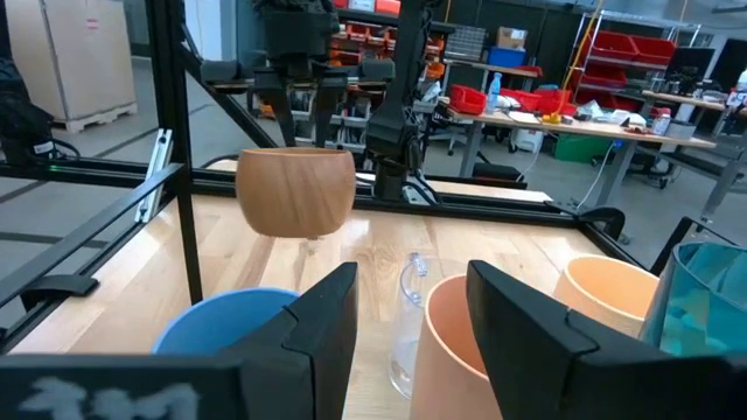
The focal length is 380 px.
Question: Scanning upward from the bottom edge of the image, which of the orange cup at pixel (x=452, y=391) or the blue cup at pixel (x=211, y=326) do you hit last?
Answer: the blue cup

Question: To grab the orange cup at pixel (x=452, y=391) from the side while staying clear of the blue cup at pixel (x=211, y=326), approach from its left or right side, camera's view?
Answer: right

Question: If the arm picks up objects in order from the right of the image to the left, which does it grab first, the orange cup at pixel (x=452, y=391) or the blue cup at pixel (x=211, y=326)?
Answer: the orange cup

